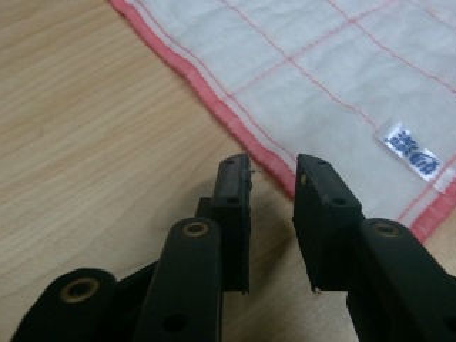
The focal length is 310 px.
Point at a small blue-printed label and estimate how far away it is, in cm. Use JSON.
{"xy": [413, 151], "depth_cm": 13.3}
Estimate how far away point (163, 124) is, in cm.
13.1
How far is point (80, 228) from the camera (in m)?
0.110
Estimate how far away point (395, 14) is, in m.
0.171
